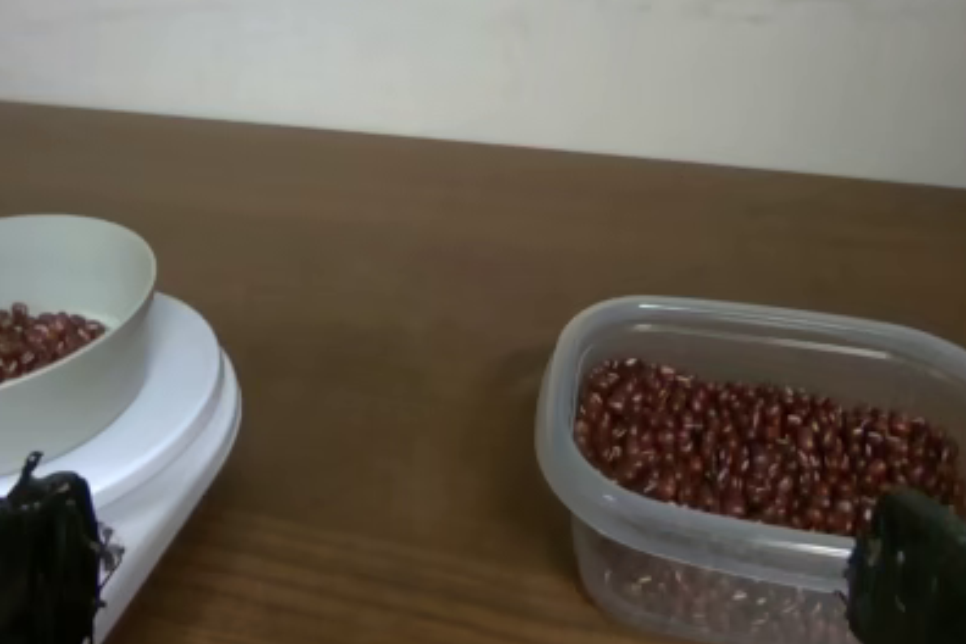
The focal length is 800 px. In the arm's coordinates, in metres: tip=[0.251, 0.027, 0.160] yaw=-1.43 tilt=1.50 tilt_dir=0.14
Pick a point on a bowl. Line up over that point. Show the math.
Bowl: pixel (59, 264)
Spot straight below the gripper: below the picture
Error right in the picture ~ -0.184 m
Error up in the picture ~ 0.221 m
Picture right, in the arm's axes = (cos(yaw), sin(yaw)) = (cos(-1.43), sin(-1.43)) = (0.140, -0.990)
Picture up, in the arm's axes = (-sin(yaw), cos(yaw)) = (0.990, 0.140)
Move = error right * picture right + error up * picture up = -0.184 * (0.140, -0.990) + 0.221 * (0.990, 0.140) = (0.193, 0.213) m
New position = tip + move = (0.251, 0.027) + (0.193, 0.213) = (0.444, 0.240) m
Length of the move = sqrt(0.193**2 + 0.213**2) = 0.287 m
Already lined up (within 0.02 m)? 0.287 >= 0.02, so no
